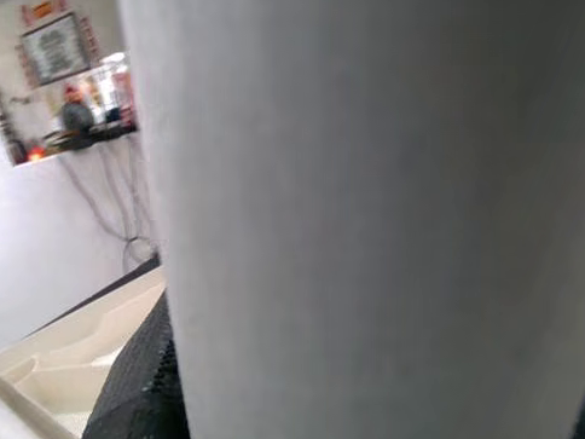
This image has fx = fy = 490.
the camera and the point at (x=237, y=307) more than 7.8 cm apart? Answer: No.
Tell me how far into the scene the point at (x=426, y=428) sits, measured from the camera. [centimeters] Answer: 5.8 cm from the camera.
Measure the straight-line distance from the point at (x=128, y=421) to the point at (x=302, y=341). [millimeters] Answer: roughly 26 mm
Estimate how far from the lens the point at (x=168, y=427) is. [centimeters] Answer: 6.3 cm from the camera.
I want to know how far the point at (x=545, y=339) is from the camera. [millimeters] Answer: Looks like 54 mm.
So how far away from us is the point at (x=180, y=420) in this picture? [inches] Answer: Roughly 2.6 in from the viewpoint.
